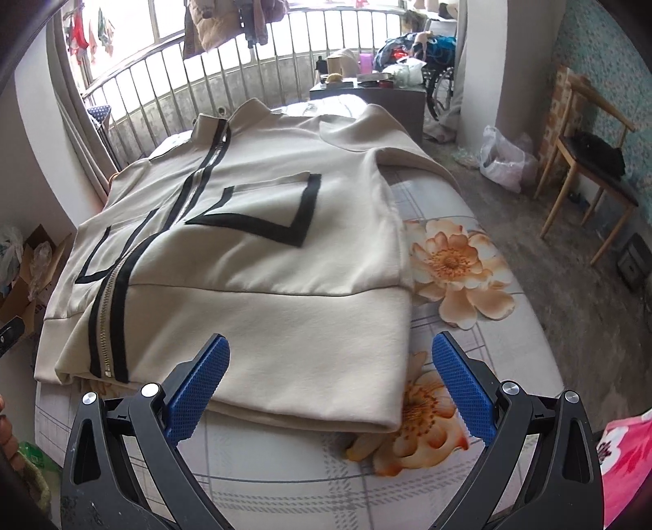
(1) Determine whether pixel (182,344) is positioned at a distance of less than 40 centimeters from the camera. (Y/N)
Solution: Y
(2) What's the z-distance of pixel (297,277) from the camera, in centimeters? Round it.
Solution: Estimated at 18 centimeters.
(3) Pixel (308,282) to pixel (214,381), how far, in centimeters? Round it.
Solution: 10 centimeters
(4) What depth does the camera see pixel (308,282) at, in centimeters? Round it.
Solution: Pixel (308,282) sits about 18 centimeters away.
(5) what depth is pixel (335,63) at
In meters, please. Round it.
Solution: Approximately 1.01 meters.
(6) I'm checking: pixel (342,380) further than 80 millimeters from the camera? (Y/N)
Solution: Y
